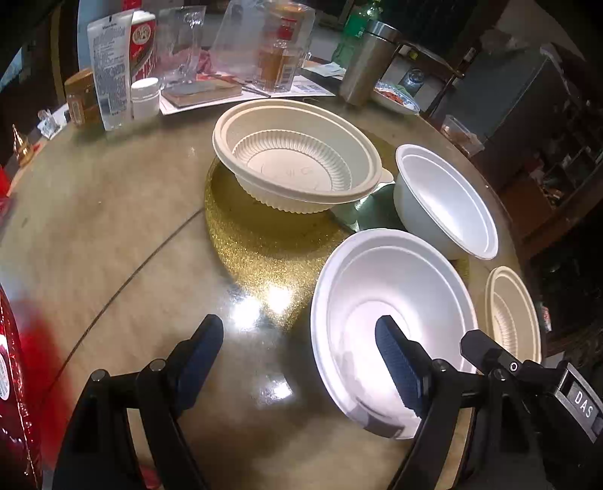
depth of point (413, 429):
8cm
distance from camera to point (468, 324):
13cm
proximity winner point (478, 357) vs point (402, 324):
Point (478, 357)
depth of point (262, 216):
19cm
point (277, 267) distance from viewpoint:
17cm
